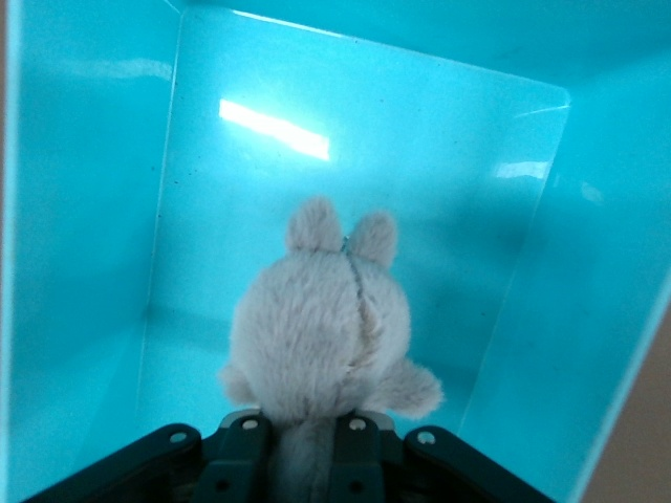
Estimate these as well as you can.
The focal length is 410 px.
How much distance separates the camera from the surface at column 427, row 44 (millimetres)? 208 millimetres
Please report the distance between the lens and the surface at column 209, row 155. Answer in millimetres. 235 millimetres
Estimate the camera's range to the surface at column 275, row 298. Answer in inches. 5.2 inches
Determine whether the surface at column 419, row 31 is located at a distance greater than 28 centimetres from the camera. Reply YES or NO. NO
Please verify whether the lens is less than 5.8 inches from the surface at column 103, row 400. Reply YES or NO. NO
